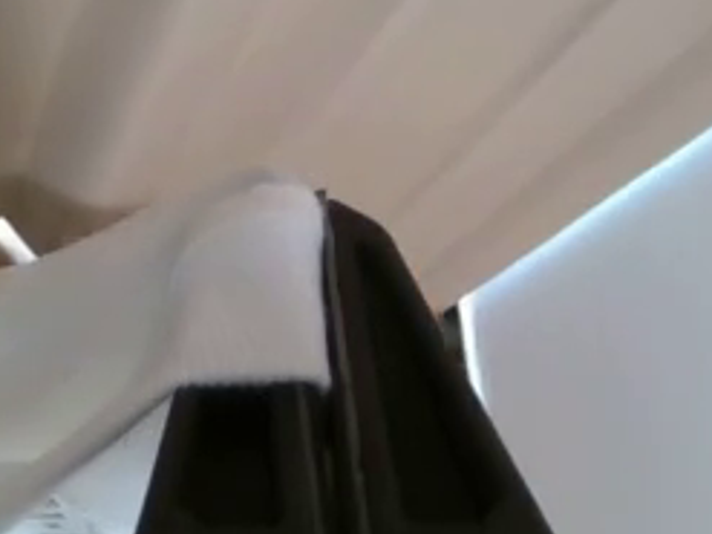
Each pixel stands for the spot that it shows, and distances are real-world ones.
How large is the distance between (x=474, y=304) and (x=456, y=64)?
0.581m

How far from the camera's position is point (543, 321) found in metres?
1.310

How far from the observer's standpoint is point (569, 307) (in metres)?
1.266

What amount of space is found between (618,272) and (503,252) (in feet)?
0.547

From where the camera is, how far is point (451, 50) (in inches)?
36.64

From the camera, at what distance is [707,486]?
1015 mm

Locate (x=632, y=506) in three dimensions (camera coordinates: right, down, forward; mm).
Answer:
(309, 272, 1104)

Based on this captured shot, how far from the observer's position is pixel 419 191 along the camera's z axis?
1166 millimetres

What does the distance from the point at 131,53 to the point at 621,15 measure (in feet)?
1.519

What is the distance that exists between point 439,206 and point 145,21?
47.3 cm

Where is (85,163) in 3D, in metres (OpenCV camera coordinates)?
(-0.321, -0.123, 1.077)

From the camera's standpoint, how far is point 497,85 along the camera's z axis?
0.981 meters

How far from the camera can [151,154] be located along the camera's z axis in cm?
106.9

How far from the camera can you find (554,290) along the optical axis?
4.257 ft

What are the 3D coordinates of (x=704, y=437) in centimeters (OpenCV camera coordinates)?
(36.0, 17.9, 103.0)

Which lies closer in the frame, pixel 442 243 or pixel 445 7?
pixel 445 7

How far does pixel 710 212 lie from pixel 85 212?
738 millimetres

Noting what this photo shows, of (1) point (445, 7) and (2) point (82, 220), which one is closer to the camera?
(1) point (445, 7)

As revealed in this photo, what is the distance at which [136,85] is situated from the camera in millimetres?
948

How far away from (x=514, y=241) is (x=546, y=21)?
1.376ft
